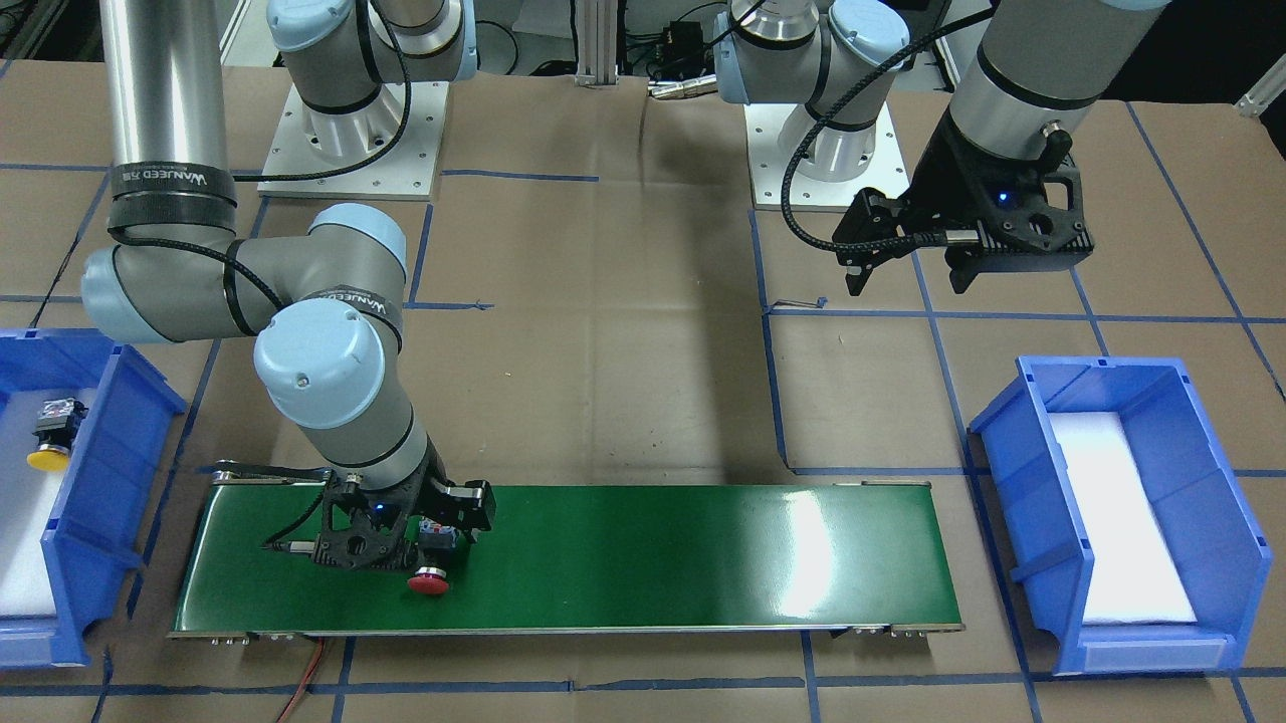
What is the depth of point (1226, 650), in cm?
72.6
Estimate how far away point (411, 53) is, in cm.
89.3
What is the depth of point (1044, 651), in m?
0.77
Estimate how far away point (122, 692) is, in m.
0.71
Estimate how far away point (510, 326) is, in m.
0.95
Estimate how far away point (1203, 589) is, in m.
0.77
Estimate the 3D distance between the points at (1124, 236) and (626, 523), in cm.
91.8
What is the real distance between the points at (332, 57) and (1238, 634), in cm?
124.7
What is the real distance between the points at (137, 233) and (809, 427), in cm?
72.0
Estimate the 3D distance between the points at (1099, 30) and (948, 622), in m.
0.57
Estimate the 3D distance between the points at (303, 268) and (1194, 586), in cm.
95.6
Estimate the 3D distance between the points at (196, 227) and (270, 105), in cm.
75.9
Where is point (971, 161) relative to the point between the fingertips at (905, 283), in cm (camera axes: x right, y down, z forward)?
-1.6, -5.9, -15.4
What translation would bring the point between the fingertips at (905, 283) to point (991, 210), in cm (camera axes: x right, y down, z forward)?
-1.2, -2.4, -17.1
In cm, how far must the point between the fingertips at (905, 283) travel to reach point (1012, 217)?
17.6
